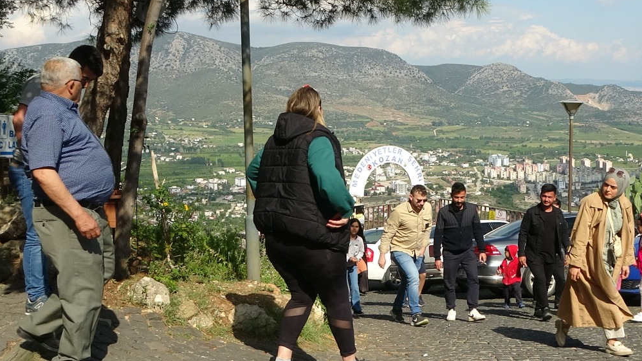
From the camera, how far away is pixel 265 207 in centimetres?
606

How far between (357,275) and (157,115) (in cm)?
3217

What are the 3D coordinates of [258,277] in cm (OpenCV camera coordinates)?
(-65, 103, 1000)

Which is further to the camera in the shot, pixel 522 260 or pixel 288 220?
pixel 522 260

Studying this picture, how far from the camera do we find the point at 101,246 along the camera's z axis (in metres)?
5.69

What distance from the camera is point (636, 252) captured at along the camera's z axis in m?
12.0

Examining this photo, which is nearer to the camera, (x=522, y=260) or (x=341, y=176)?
(x=341, y=176)

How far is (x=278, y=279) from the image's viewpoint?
10.5 m

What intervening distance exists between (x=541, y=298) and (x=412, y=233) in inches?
73.6

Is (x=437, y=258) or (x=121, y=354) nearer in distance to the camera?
(x=121, y=354)

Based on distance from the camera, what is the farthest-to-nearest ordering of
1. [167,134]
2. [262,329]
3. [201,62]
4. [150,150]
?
[201,62] > [167,134] > [150,150] > [262,329]

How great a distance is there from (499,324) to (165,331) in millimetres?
4815

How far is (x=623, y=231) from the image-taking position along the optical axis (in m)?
9.61

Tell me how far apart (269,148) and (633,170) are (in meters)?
19.2

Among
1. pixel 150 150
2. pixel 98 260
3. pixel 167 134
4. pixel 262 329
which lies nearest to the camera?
pixel 98 260

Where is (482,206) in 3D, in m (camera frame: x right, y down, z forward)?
(4.25, 0.68, 24.20)

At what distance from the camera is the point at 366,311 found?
12.6 metres

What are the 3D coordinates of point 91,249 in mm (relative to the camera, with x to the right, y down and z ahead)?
(-1335, 405, 5605)

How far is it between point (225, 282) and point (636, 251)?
233 inches

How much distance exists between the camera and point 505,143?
224 feet

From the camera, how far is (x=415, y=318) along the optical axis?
35.0 ft

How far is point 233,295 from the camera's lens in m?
8.32

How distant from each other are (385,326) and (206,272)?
7.55 ft
